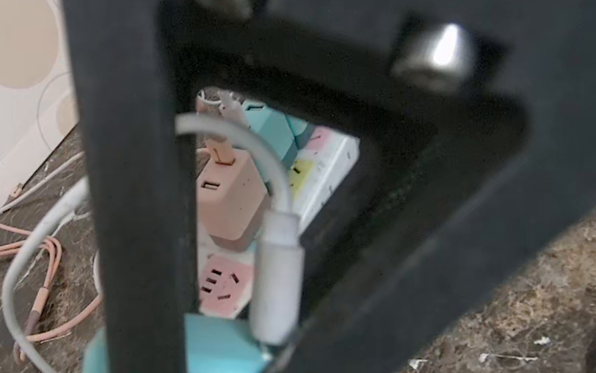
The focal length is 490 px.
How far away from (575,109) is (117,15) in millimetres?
41

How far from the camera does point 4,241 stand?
426 millimetres

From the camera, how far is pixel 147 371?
57 millimetres

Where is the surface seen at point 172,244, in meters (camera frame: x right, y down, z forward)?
(-0.014, 0.006, 0.053)

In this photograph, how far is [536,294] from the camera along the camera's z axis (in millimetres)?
279

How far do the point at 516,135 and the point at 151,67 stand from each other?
3.5cm

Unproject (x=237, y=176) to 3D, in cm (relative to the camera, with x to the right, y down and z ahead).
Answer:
(-3.7, -0.4, 28.3)

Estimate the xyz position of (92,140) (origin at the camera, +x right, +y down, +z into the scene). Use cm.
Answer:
(-2.1, -0.4, 4.8)

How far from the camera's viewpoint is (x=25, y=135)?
0.514 metres

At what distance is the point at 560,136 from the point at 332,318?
1.07 inches

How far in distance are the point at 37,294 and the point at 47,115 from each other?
0.242m

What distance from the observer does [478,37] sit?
48mm

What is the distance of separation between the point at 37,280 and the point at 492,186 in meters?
0.413

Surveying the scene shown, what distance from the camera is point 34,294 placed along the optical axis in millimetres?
371

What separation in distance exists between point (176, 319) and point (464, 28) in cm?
4.0

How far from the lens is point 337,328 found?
0.057m

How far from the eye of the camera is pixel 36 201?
45.3 centimetres

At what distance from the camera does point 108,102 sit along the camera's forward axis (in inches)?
1.85
